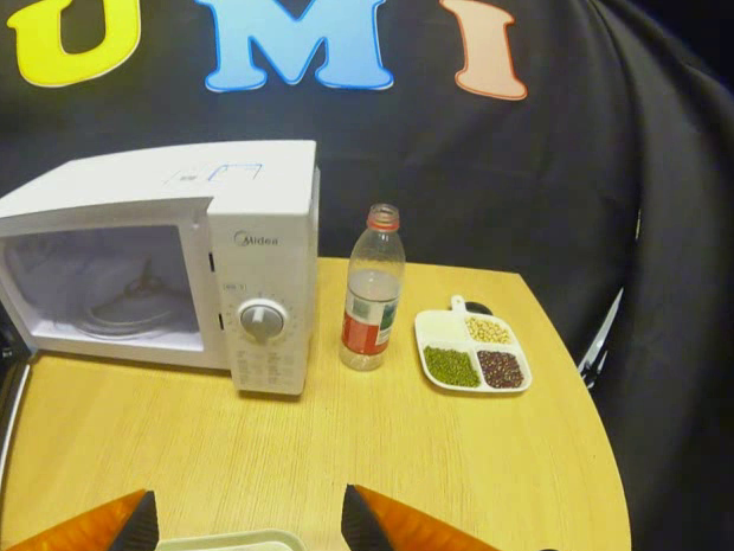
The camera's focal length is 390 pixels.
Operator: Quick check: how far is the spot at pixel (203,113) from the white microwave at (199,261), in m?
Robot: They're about 0.423 m apart.
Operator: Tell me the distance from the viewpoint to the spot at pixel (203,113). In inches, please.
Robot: Around 22.7 in.
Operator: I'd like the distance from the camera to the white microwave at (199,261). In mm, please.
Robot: That's 327 mm.
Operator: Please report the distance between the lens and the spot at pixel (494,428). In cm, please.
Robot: Somewhere near 39.4 cm.
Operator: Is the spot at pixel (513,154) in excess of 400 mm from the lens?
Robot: yep
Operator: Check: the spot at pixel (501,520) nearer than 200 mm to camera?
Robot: nope
